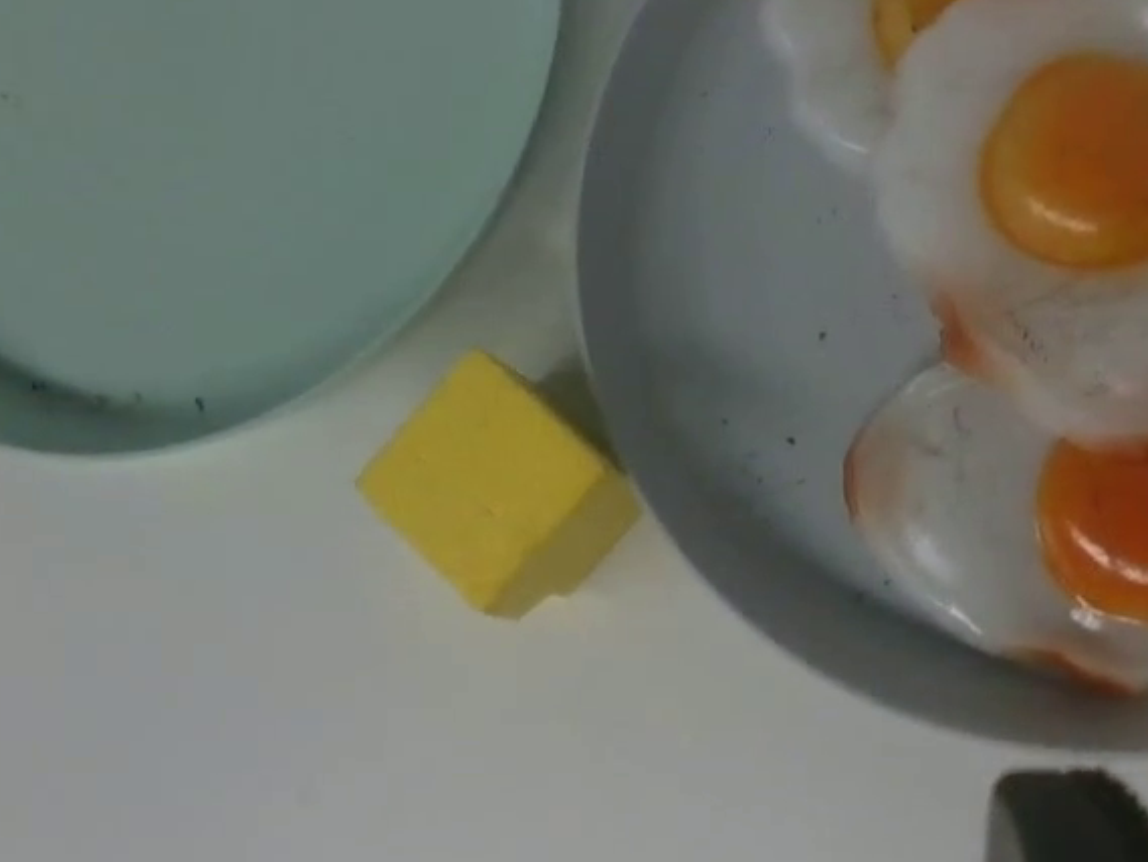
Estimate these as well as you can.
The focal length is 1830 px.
(1) Would panning the wrist camera slightly left bring the mint-green plate at pixel (154, 47) nearer the image centre?
Solution: yes
(2) After a top-bottom mirror of this image, would the mint-green plate at pixel (154, 47) sit in the left or right half?
Solution: left
